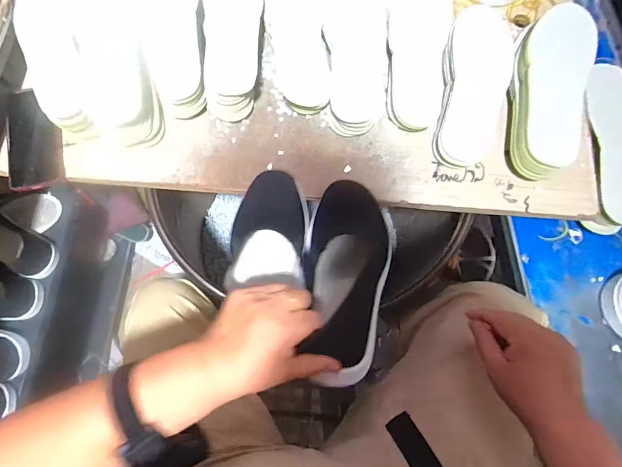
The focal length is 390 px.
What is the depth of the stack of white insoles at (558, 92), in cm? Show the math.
Edges: (565, 3), (534, 180)
Physical size ~ 26.0 cm
Size in pixels = sqrt((565 - 534)**2 + (180 - 3)**2) = 180 px
Distance = focal length * physical size / size in pixels = 390 * 26.0 / 180 = 56.3 cm
